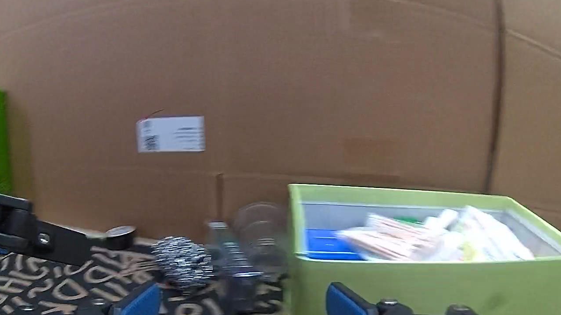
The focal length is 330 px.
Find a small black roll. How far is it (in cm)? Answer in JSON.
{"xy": [119, 237], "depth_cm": 38.5}
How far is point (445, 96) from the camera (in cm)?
31.1
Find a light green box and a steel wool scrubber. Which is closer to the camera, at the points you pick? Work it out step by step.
Light green box: pixel (421, 296), depth: about 19.3 cm
Steel wool scrubber: pixel (183, 258), depth: about 30.2 cm
Comparison: 19.3 < 30.2
Closer: light green box
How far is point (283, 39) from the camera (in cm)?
32.6
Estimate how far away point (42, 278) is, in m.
0.295
